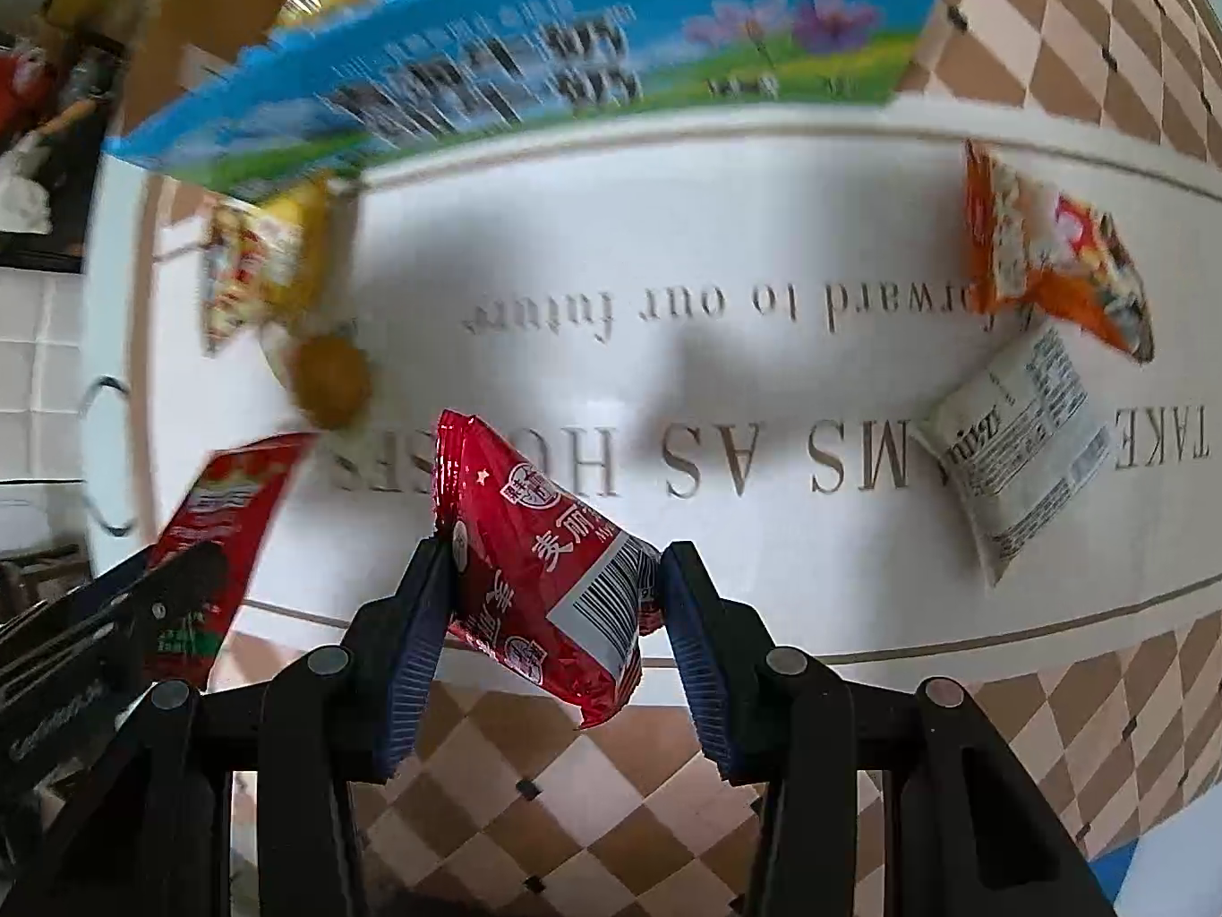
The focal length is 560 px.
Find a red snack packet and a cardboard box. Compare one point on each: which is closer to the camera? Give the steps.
Red snack packet: pixel (556, 587), depth ≈ 10.3 cm
Cardboard box: pixel (212, 16), depth ≈ 19.5 cm
Depths: 10.3 < 19.5
Closer to the camera: red snack packet
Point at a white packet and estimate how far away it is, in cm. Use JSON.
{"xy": [1018, 437], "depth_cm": 15.1}
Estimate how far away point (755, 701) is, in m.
0.07
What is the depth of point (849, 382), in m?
0.19
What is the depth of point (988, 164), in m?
0.15
